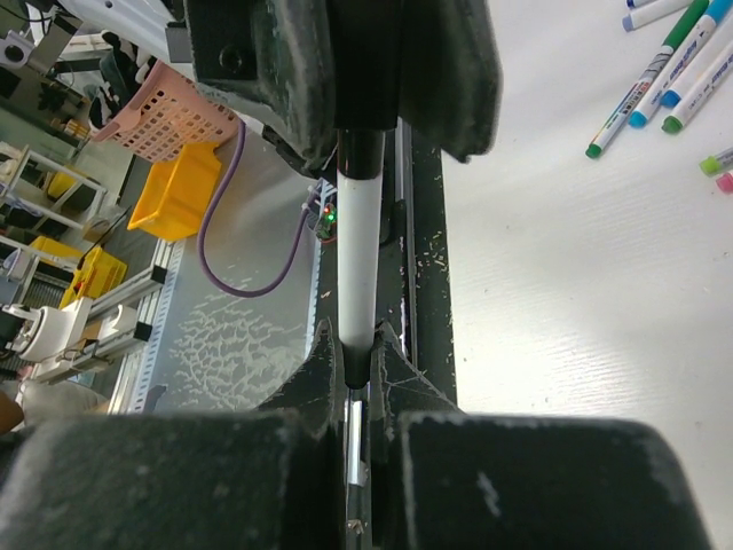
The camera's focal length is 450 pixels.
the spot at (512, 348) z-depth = 34 cm.
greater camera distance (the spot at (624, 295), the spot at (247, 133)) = The spot at (247, 133).
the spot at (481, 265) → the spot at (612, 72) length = 20 cm.
